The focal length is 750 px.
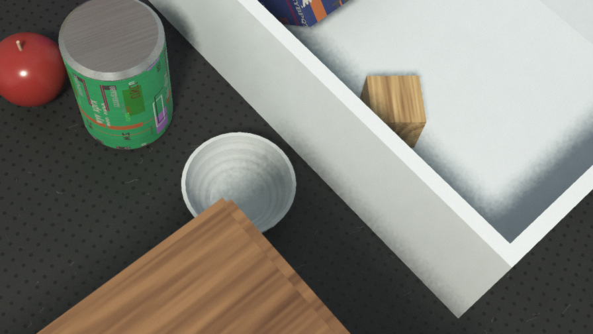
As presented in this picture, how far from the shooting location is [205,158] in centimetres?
59.1

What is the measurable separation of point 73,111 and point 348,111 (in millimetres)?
248

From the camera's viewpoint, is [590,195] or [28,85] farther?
[590,195]

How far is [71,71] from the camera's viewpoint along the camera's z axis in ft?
1.719

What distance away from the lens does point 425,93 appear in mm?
659

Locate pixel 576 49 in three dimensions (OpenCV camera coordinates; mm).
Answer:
(259, -109, 695)

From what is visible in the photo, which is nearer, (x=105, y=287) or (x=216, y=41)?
(x=105, y=287)

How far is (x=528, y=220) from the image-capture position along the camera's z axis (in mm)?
612

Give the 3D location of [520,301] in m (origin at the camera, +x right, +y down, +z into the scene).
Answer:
(0.174, 0.104, 0.584)

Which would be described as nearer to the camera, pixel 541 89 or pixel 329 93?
pixel 329 93

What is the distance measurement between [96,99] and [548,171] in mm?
373

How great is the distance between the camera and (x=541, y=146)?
2.114 ft

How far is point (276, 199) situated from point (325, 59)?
0.482ft

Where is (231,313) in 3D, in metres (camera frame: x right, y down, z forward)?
(-0.029, 0.066, 0.336)

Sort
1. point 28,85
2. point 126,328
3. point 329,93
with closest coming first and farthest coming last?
point 126,328 < point 329,93 < point 28,85

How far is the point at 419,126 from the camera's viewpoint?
0.600m

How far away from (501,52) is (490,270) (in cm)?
26.9

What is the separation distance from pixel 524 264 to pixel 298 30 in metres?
0.281

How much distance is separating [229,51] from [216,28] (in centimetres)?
2.1

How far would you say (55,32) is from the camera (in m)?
0.656

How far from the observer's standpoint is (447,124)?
646 millimetres

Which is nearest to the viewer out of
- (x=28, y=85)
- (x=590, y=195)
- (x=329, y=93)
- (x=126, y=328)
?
(x=126, y=328)

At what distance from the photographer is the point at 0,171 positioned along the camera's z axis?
594mm
